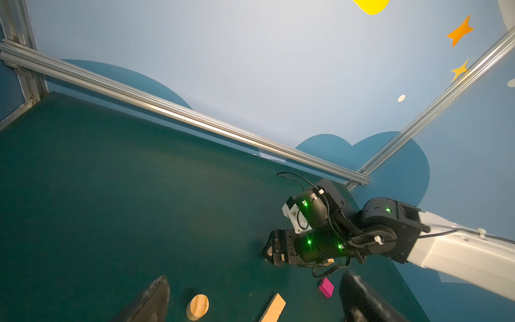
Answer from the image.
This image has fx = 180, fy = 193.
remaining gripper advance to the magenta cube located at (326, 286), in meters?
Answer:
Close to 0.224 meters.
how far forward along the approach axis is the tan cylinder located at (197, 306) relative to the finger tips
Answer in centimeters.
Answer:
About 10.9 centimeters.
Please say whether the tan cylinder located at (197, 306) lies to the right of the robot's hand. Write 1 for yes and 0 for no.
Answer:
0
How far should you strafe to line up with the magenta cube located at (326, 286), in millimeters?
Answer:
Just about 183 millimeters to the right.
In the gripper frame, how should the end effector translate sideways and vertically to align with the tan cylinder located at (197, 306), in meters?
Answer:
Go 0.087 meters to the left and 0.208 meters down.
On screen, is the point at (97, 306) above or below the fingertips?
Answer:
In the photo, the point at (97, 306) is below the fingertips.
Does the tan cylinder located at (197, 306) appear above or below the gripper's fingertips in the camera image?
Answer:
The tan cylinder located at (197, 306) appears below the gripper's fingertips in the camera image.
